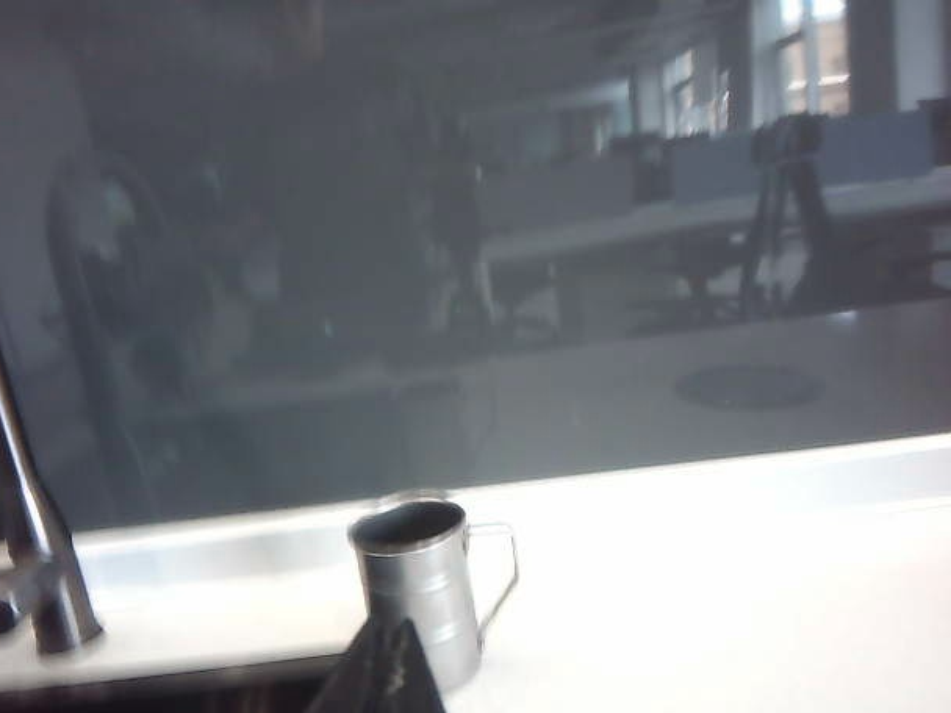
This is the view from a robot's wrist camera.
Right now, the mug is 329 mm from the gripper tips.
